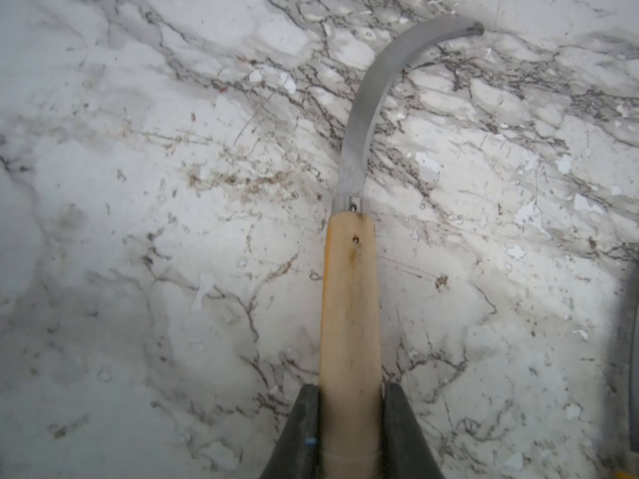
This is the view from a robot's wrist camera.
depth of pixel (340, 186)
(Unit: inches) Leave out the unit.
4.9
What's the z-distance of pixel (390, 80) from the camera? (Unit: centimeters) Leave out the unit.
14.8
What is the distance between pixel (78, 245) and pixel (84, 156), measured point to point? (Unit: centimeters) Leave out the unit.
4.0
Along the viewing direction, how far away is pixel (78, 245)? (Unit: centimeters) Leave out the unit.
12.1
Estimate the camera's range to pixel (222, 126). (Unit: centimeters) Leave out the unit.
14.1
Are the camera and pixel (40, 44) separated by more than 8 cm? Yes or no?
Yes.
